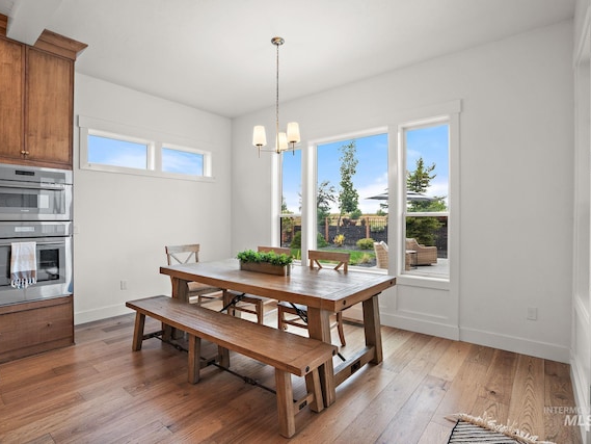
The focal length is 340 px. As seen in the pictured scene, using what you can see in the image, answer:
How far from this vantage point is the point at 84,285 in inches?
154

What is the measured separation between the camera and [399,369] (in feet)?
9.26

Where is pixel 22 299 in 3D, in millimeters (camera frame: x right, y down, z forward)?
(-2418, 689, 2916)

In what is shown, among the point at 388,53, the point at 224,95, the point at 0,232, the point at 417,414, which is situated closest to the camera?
the point at 417,414

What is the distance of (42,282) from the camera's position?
304cm

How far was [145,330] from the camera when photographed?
12.2ft

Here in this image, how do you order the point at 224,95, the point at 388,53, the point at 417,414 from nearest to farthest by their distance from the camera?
the point at 417,414 → the point at 388,53 → the point at 224,95

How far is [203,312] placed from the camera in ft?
9.34

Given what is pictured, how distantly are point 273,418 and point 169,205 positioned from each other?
136 inches

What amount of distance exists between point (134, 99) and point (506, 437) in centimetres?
499

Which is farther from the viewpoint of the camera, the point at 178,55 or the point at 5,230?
the point at 178,55

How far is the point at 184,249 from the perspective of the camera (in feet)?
13.6

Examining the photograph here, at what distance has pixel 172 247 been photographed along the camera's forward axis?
4.00 metres

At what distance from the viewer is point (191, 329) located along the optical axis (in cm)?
247

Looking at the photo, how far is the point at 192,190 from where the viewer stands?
5.08 metres

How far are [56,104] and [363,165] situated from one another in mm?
3384

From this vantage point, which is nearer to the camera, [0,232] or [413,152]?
[0,232]

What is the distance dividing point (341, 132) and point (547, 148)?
2.14 metres

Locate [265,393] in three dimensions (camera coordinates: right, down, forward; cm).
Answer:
(-22, 124, 244)

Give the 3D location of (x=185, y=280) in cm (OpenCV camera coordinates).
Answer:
(-110, 58, 333)

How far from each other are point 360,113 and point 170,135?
8.73 feet

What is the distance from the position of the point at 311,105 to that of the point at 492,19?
224 cm
